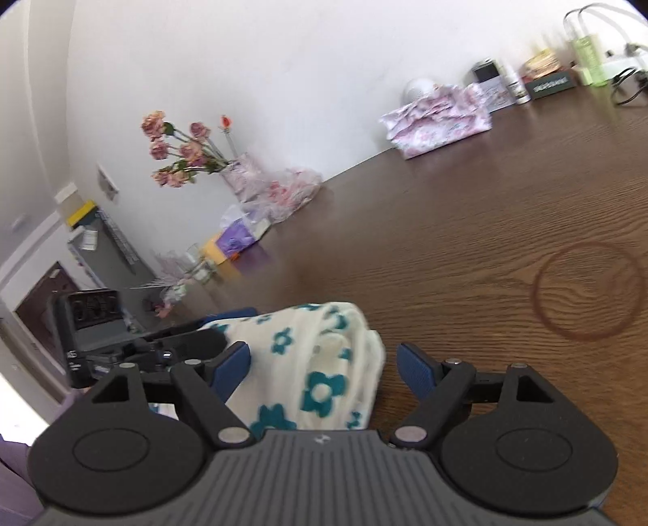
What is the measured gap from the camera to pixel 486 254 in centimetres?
21.1

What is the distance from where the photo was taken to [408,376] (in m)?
0.113

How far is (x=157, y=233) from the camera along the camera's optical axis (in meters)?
2.068

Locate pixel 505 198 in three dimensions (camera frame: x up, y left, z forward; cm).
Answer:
(7.2, -17.3, 24.6)

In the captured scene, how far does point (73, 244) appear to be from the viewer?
2366mm

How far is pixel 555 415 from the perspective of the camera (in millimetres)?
51

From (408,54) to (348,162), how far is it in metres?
0.380

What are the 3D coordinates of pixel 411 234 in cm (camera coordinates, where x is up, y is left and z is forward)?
(4.2, -9.3, 31.3)

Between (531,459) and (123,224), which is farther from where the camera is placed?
(123,224)

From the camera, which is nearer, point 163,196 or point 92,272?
point 163,196

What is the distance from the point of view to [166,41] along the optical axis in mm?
780

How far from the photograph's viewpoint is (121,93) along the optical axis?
43.71 inches

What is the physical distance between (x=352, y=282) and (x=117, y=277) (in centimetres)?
328.3

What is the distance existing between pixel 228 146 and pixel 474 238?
98.6 centimetres

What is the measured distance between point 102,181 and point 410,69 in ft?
8.484

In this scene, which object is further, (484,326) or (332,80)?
(332,80)

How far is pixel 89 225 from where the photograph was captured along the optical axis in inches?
99.06

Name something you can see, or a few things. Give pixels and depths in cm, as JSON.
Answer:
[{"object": "flower vase", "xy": [243, 174], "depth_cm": 98.3}]
